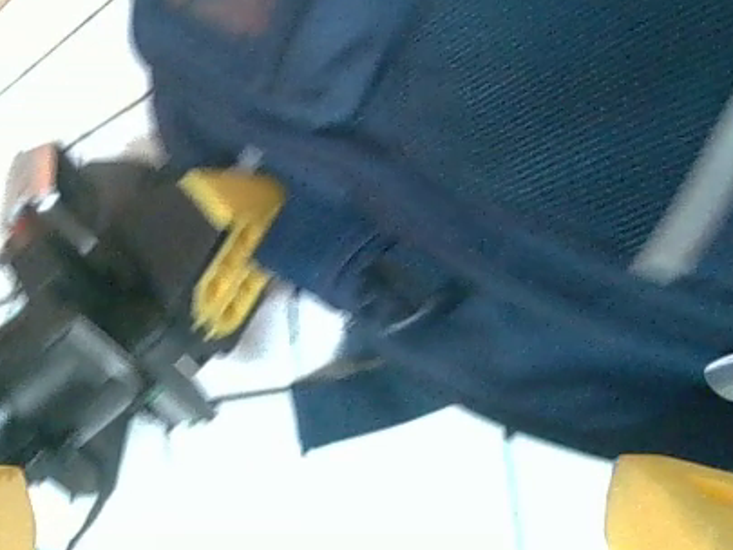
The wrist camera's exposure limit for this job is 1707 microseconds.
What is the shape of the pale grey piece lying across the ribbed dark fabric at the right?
It is a long, straight, narrow strip.
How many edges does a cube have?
Twelve edges
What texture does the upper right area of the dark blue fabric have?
Fine diagonal ribbing
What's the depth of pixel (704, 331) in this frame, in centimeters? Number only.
17
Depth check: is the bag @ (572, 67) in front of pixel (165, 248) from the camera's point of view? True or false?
true
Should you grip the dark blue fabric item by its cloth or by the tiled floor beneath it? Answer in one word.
Cloth
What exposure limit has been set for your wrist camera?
1707 microseconds
